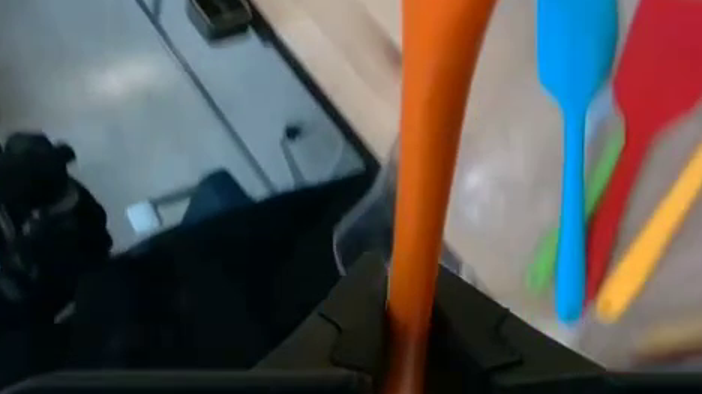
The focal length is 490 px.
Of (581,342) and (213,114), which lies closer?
(581,342)

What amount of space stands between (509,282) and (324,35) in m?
0.247

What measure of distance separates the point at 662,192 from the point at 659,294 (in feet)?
0.220

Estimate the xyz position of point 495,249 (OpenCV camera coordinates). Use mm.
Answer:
(107, 39, 365)

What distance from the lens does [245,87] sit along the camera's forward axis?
200.0 cm

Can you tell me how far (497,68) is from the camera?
302 mm

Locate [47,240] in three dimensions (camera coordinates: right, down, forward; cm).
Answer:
(-35.9, 5.1, 56.8)

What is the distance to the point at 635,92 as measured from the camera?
243 mm

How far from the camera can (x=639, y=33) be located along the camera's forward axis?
231mm

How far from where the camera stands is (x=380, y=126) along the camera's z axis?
0.405 metres

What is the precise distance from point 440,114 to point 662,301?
287 mm

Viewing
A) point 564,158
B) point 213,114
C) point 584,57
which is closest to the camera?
point 584,57

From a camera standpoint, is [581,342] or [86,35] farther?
[86,35]

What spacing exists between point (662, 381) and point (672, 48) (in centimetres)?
24.1

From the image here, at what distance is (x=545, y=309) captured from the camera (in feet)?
1.152

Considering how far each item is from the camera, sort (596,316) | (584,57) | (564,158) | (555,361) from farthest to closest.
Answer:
1. (596,316)
2. (564,158)
3. (584,57)
4. (555,361)

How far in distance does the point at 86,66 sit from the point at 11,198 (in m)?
3.070

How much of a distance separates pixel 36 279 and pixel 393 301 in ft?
2.039

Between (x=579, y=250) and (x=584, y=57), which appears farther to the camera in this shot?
(x=579, y=250)

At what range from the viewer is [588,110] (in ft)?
0.875

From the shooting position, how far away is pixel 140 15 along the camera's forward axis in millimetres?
2434

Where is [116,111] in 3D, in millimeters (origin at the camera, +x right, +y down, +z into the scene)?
(-1509, -549, 3089)

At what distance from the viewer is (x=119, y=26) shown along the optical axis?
261.1 centimetres
